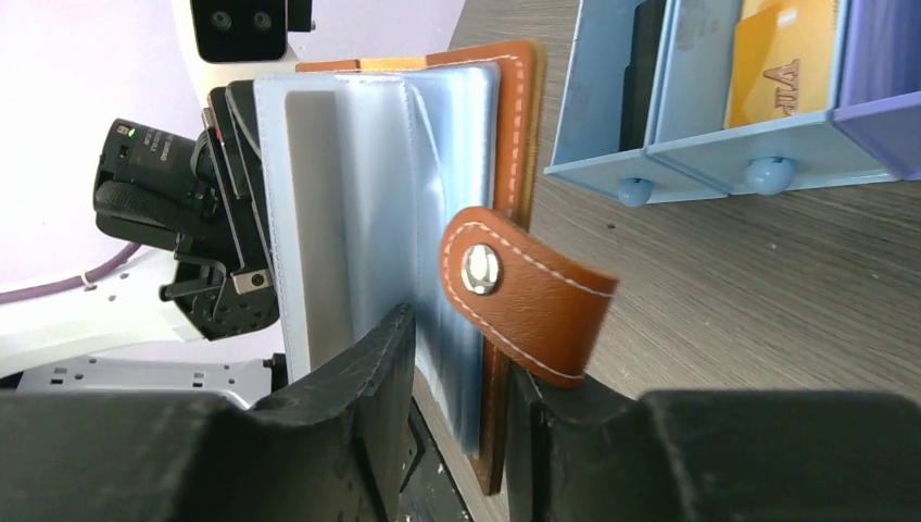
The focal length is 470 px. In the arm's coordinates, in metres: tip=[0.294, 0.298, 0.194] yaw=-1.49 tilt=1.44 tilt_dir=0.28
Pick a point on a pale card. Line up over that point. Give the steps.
Pale card: pixel (319, 218)
Going straight down, the gripper lands at: (453, 315)
Gap right in the picture ≈ 0.008 m (as if seen from straight overhead; perspective puts the point's pixel left of the landing spot)
Gap up in the picture ≈ 0.015 m
Picture right, in the arm's axes = (cos(yaw), sin(yaw)) = (cos(-1.49), sin(-1.49)) = (0.081, -0.997)
Picture up, in the arm's axes = (-sin(yaw), cos(yaw)) = (0.997, 0.081)
Move = gap right × picture right + gap up × picture up = 0.008 × (0.081, -0.997) + 0.015 × (0.997, 0.081) = (0.016, -0.007) m
New position = tip + move = (0.294, 0.298) + (0.016, -0.007) = (0.310, 0.291) m
Distance to move = √(0.016² + (-0.007)²) = 0.017 m
Lined up already (within 0.02 m)? 0.017 < 0.02, so yes
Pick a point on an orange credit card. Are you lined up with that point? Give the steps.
Orange credit card: pixel (777, 60)
Going straight down, the gripper lands at: (453, 315)
Gap right in the picture ≈ 0.071 m
Gap up in the picture ≈ 0.140 m
Picture right, in the arm's axes = (cos(yaw), sin(yaw)) = (cos(-1.49), sin(-1.49)) = (0.081, -0.997)
Picture up, in the arm's axes = (-sin(yaw), cos(yaw)) = (0.997, 0.081)
Move = gap right × picture right + gap up × picture up = 0.071 × (0.081, -0.997) + 0.140 × (0.997, 0.081) = (0.145, -0.059) m
New position = tip + move = (0.294, 0.298) + (0.145, -0.059) = (0.439, 0.239) m
Distance to move = √(0.145² + (-0.059)²) = 0.157 m
Lined up (within 0.02 m)? 0.157 ≥ 0.02, so no
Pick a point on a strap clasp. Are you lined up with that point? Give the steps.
Strap clasp: pixel (527, 287)
Going straight down, the gripper lands at: (453, 315)
Gap right in the picture ≈ 0.062 m
Gap up in the picture ≈ -0.017 m (as if seen from straight overhead; perspective puts the point's pixel above the landing spot)
Picture right, in the arm's axes = (cos(yaw), sin(yaw)) = (cos(-1.49), sin(-1.49)) = (0.081, -0.997)
Picture up, in the arm's axes = (-sin(yaw), cos(yaw)) = (0.997, 0.081)
Move = gap right × picture right + gap up × picture up = 0.062 × (0.081, -0.997) + (-0.017) × (0.997, 0.081) = (-0.012, -0.063) m
New position = tip + move = (0.294, 0.298) + (-0.012, -0.063) = (0.282, 0.235) m
Distance to move = √((-0.012)² + (-0.063)²) = 0.064 m
Lined up (within 0.02 m)? 0.064 ≥ 0.02, so no
